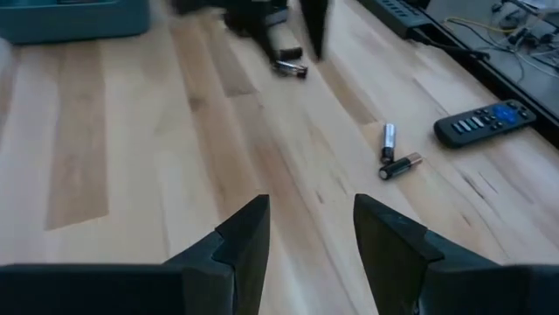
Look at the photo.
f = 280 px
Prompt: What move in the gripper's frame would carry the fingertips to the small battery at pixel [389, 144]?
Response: Go 0.102 meters to the right, 0.037 meters down and 0.194 meters forward.

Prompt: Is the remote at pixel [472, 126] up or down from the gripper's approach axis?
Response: For pointing at the remote at pixel [472, 126], the required vertical shift in gripper coordinates is down.

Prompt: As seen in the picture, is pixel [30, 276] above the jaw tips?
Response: No.

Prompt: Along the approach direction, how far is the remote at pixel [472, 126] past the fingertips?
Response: Looks like 0.216 meters.

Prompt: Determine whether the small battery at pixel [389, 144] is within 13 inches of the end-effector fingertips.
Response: Yes.

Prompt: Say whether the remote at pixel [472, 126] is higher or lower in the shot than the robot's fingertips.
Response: In the shot, the remote at pixel [472, 126] appears higher than the robot's fingertips.

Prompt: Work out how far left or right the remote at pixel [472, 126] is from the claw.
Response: My estimate is 0.204 meters to the right.

